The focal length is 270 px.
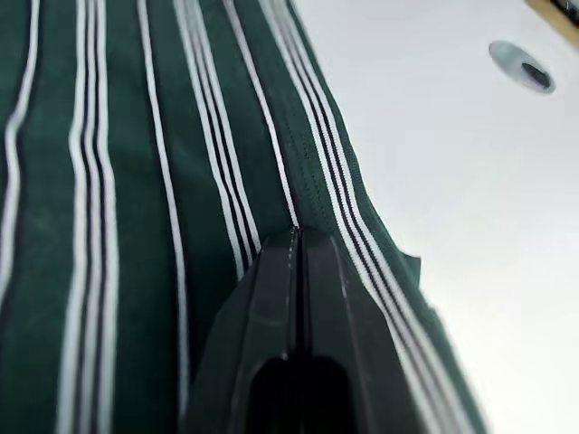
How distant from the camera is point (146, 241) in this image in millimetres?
93

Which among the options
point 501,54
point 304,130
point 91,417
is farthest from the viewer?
point 501,54

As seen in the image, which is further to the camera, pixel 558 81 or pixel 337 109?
pixel 558 81

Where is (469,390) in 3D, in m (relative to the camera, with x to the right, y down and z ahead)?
(0.063, 0.057, 0.098)

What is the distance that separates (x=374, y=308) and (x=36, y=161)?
0.123 m

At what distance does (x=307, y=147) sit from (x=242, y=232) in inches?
1.77

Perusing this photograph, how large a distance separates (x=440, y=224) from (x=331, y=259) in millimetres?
71

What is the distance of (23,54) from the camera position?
10.7 centimetres

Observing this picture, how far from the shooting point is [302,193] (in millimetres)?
107

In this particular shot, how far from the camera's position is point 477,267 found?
0.114 meters

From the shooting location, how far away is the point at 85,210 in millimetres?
95

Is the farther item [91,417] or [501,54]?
[501,54]

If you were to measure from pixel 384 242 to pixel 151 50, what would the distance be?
0.425 feet

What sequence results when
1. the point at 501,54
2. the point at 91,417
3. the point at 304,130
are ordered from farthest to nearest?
the point at 501,54, the point at 304,130, the point at 91,417

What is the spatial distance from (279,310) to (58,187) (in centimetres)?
9.4

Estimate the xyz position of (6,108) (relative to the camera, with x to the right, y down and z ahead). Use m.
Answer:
(-0.103, -0.044, 0.097)

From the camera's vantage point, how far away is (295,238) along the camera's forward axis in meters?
0.083

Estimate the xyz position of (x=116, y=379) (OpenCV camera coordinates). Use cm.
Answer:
(-5.5, 4.7, 8.5)

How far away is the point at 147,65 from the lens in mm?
117

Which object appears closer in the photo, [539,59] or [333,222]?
[333,222]

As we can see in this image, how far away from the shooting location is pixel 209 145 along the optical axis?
0.108 m

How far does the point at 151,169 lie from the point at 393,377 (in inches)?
3.86

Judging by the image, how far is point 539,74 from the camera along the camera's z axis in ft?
0.665
